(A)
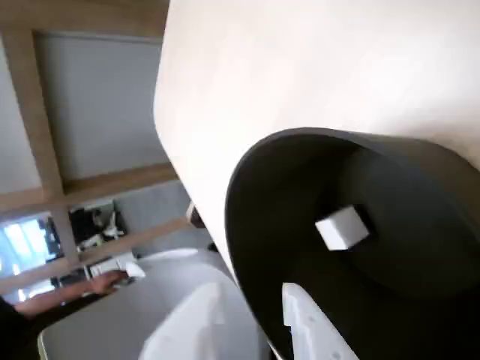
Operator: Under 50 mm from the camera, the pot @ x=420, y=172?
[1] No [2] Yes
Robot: 1
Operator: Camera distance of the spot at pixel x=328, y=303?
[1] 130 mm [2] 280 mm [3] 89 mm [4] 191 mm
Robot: 4
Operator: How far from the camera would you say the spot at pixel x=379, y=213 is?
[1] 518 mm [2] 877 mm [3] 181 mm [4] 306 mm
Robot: 3
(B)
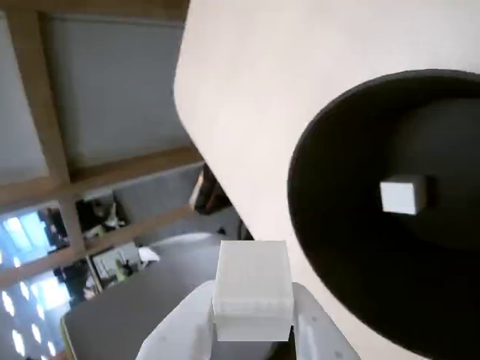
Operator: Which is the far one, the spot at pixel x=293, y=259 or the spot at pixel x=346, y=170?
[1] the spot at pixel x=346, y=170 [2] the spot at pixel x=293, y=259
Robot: 2
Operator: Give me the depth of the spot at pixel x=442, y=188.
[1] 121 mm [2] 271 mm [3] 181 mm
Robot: 3
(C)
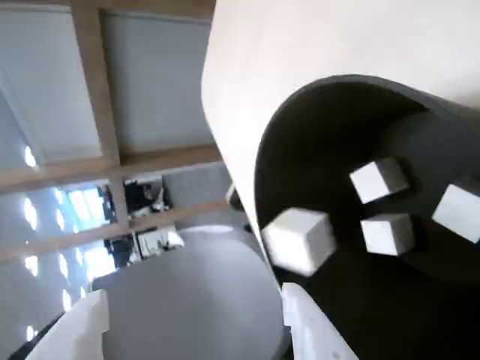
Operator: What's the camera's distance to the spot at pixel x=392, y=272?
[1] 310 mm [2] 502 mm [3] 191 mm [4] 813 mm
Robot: 3
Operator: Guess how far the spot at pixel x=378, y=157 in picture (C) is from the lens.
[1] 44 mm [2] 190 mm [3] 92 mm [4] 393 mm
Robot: 2
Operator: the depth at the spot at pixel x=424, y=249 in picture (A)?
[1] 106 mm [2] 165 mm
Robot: 2
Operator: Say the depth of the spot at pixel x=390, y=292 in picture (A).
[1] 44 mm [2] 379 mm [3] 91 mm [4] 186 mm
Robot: 4
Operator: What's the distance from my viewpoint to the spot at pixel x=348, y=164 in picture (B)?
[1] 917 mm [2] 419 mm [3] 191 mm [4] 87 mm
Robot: 3
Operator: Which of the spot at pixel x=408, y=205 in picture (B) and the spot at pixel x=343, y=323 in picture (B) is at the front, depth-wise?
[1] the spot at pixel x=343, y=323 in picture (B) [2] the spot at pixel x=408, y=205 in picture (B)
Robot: 2
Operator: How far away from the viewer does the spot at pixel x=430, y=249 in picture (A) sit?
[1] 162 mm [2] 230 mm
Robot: 1
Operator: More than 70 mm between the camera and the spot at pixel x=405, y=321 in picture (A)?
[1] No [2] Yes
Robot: 2
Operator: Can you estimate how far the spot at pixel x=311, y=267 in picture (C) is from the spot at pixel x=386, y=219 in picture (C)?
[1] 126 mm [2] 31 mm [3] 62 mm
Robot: 3
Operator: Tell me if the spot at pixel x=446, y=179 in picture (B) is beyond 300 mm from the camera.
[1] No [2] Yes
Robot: 1
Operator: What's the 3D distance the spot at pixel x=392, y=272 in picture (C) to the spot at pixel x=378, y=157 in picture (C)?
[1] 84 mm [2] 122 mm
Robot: 1
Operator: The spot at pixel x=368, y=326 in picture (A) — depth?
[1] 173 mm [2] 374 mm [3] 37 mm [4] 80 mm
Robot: 1
